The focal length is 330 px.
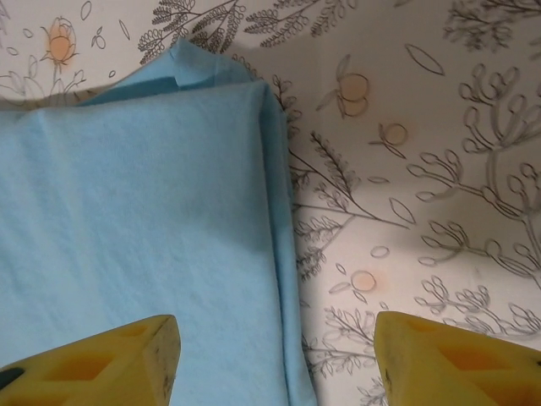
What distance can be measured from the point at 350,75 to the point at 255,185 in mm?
47

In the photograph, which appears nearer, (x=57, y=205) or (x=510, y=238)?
(x=510, y=238)

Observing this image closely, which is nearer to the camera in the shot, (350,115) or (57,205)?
(350,115)

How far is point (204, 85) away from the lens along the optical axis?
0.116 m

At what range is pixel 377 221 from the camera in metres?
0.116

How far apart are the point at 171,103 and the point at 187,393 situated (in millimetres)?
134

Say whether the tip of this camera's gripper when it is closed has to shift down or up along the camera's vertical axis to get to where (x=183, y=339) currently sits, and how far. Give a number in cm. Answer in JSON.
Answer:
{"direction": "down", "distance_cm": 2.5}

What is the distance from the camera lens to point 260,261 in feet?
0.385

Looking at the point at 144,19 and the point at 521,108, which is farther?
the point at 144,19

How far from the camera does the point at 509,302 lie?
4.18 inches

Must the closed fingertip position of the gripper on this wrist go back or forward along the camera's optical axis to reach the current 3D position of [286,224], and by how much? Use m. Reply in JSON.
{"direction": "forward", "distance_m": 0.023}

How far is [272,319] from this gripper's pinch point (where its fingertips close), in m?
0.032

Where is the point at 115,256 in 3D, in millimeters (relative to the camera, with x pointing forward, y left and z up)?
(146, 70, -24)

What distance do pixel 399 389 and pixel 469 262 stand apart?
5.2 cm

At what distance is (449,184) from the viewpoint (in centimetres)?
10.4

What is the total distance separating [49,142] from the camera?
0.145 metres

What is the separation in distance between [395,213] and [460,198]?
20 mm

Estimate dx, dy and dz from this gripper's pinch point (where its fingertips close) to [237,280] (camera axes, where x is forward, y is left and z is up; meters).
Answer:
(0.031, 0.015, 0.007)

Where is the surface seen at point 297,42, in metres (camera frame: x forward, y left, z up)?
(0.109, -0.008, 0.053)

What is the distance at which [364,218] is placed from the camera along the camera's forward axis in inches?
4.60

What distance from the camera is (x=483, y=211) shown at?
0.102 m

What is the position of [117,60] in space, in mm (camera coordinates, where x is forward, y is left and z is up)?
(138, 66, 60)

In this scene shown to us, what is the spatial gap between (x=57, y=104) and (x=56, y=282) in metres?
0.091

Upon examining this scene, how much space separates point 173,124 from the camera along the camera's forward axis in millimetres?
116

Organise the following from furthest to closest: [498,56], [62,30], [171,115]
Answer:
1. [62,30]
2. [171,115]
3. [498,56]

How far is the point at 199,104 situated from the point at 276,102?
0.026 m

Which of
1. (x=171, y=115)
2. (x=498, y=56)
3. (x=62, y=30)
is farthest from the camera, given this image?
(x=62, y=30)
